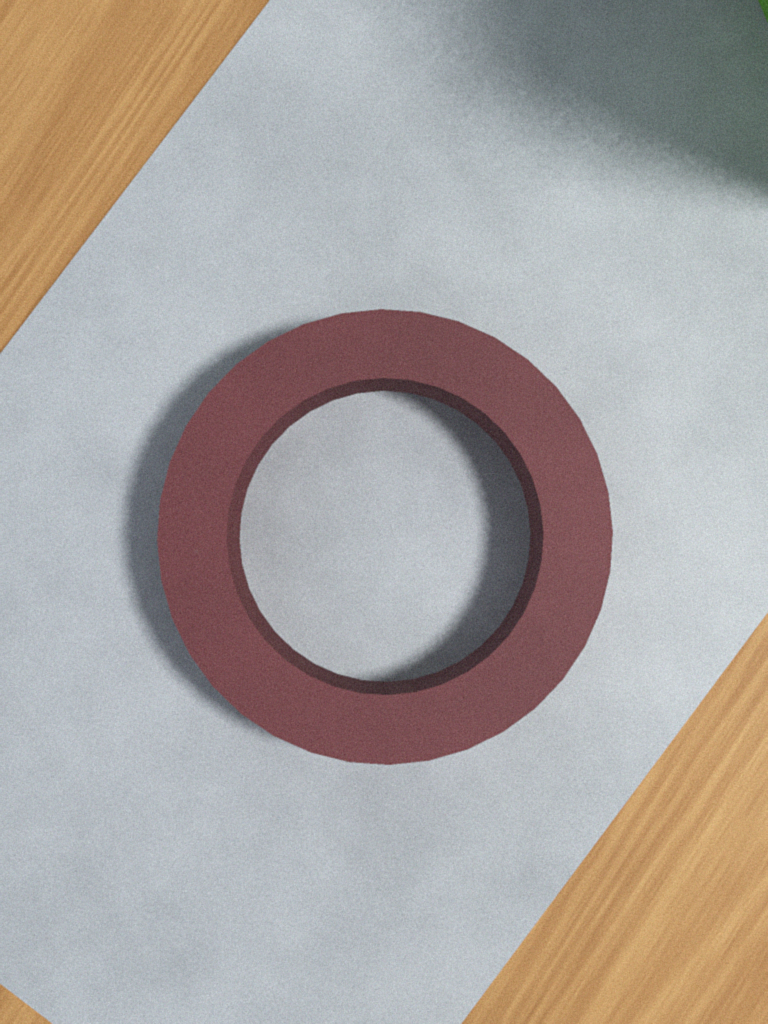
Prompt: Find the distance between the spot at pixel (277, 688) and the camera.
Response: 26.3 cm

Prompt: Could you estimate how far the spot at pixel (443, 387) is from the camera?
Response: 26.4 cm

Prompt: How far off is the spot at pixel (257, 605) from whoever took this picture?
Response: 28.7 cm

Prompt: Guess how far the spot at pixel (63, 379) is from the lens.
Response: 28.8 cm

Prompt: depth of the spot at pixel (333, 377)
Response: 26.4 cm

